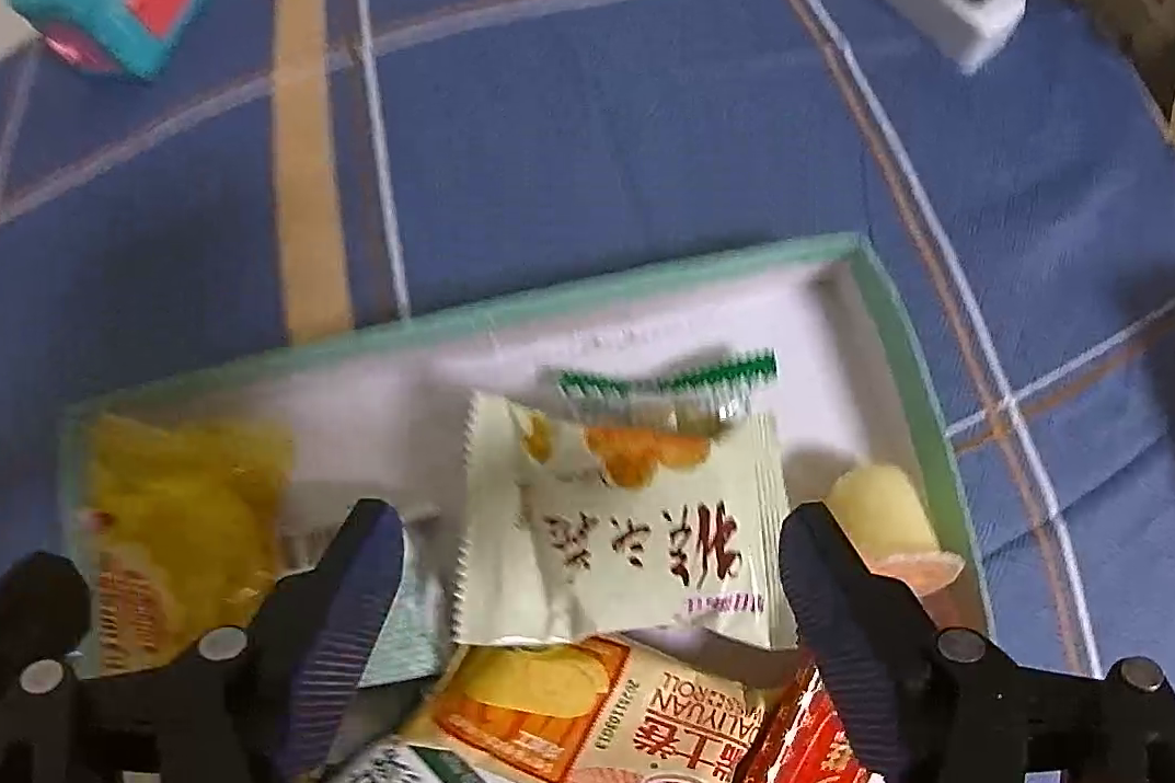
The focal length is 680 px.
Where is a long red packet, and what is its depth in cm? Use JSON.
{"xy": [801, 782], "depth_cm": 15.5}
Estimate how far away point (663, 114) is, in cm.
25.7
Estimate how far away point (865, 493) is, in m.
0.183
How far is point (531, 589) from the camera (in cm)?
16.7
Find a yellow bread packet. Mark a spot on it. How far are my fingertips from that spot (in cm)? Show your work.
Where the fingertips would meet: at (588, 514), depth ≈ 12.9 cm
Yellow bread packet: at (594, 529), depth ≈ 16.6 cm
Ahead = object depth - fingertip depth = 16.6 - 12.9 = 3.7 cm
Right of the fingertips ≈ 0.2 cm
Down from the fingertips ≈ 1.4 cm
Straight-line distance = sqrt(ahead^2 + right^2 + down^2) = sqrt(3.7^2 + 0.2^2 + 1.4^2) = 4.0 cm
